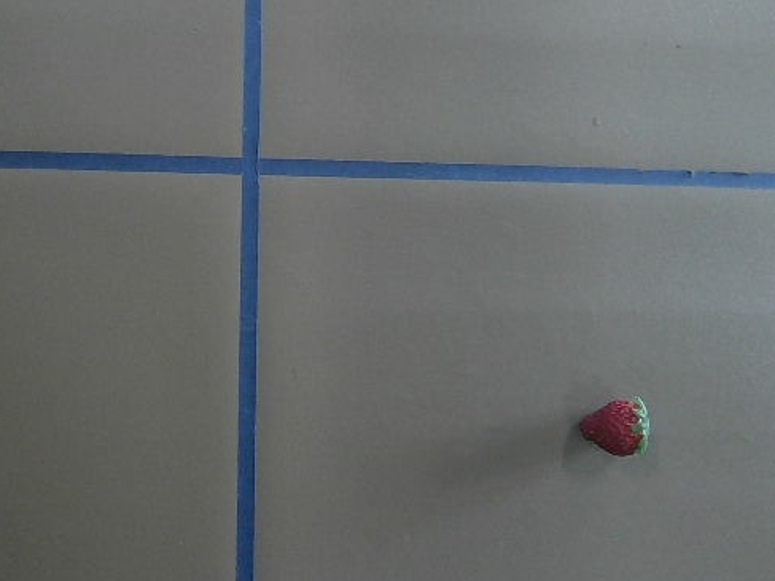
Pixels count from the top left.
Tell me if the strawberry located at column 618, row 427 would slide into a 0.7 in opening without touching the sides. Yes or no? no
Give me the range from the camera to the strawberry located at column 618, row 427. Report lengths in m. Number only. 0.411
